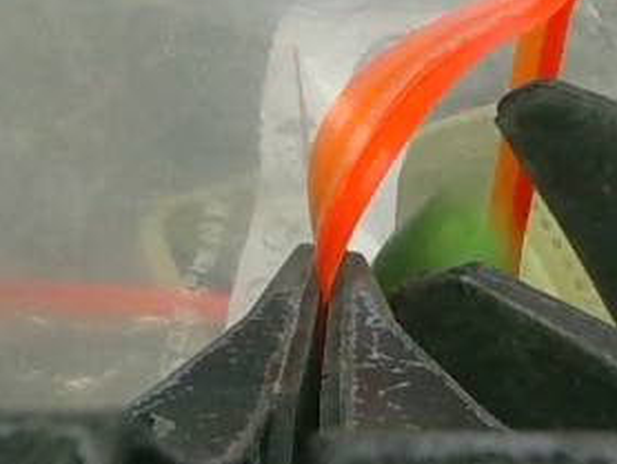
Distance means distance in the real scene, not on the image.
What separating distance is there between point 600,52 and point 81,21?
1.447 feet

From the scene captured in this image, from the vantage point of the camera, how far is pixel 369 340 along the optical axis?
0.336 ft

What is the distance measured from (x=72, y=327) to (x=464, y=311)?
28.3cm

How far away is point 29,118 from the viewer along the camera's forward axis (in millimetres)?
420

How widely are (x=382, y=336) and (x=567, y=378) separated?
26mm

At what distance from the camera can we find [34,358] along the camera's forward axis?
14.39 inches

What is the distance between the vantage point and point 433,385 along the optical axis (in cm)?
8.9

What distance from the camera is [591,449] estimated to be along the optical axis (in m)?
0.037

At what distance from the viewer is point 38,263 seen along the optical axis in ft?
1.267

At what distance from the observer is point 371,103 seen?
0.134 m

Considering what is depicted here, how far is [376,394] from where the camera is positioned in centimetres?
8.6

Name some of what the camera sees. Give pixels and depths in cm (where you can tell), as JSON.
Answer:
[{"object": "thin orange-red zipper strip", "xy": [393, 105], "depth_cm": 13.3}, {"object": "clear crinkly plastic bag", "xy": [16, 72]}]

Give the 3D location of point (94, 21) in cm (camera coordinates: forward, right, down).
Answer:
(44.8, -11.0, -10.9)

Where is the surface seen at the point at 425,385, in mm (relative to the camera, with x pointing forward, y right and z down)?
(89, 12, 15)
